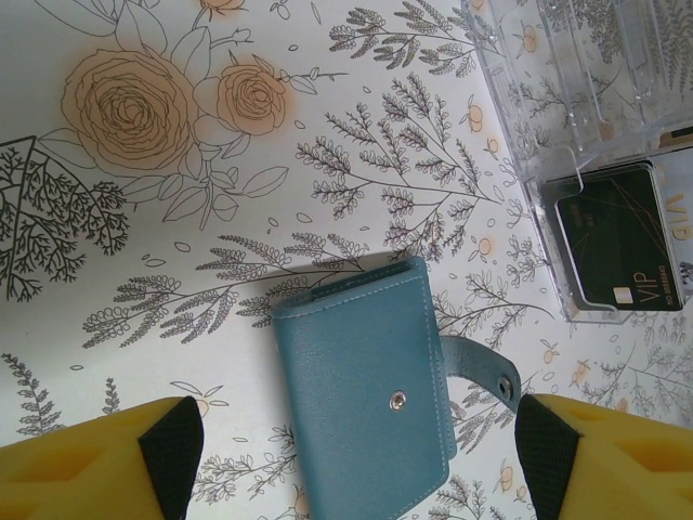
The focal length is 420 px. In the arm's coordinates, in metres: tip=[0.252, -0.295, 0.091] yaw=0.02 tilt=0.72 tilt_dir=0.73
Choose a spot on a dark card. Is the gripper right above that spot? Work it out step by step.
Dark card: at (617, 244)
Where the gripper would land: (244, 353)
Gap right in the image ≈ 0.202 m
Gap up in the image ≈ 0.040 m
Image right, in the arm's axes = (cos(yaw), sin(yaw)) = (cos(0.02), sin(0.02)) = (1.000, 0.020)
Image up, in the arm's axes = (-sin(yaw), cos(yaw)) = (-0.020, 1.000)
Move = gap right × image right + gap up × image up = 0.202 × (1.000, 0.020) + 0.040 × (-0.020, 1.000) = (0.201, 0.044) m
Target = tip + move = (0.252, -0.295) + (0.201, 0.044) = (0.453, -0.251) m
Length of the move = √(0.201² + 0.044²) = 0.206 m
Lined up (within 0.02 m)? 0.206 ≥ 0.02, so no
